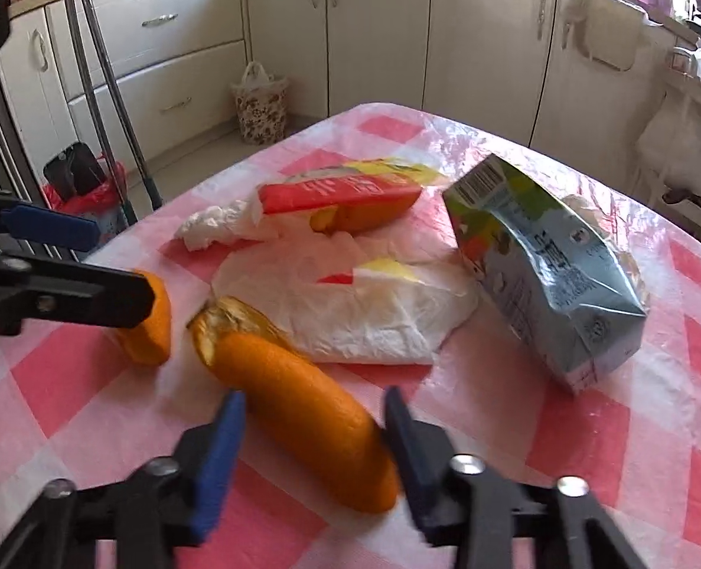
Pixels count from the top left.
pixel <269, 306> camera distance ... 17 centimetres.
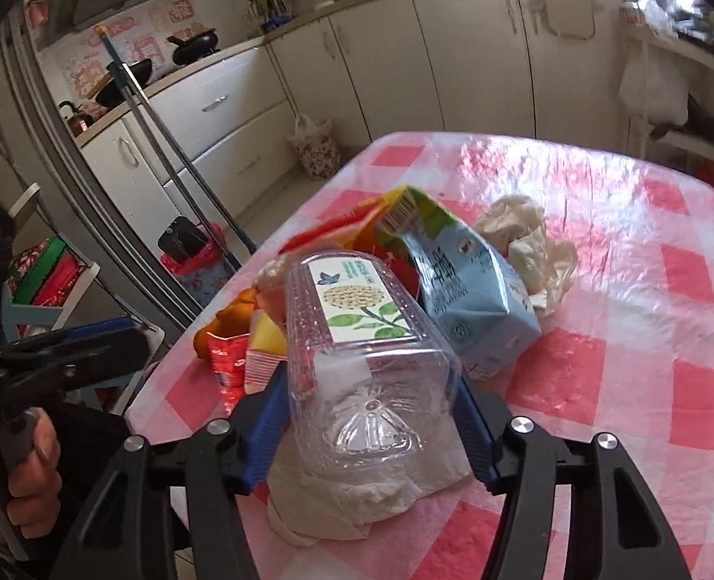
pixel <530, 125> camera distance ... 85 centimetres.
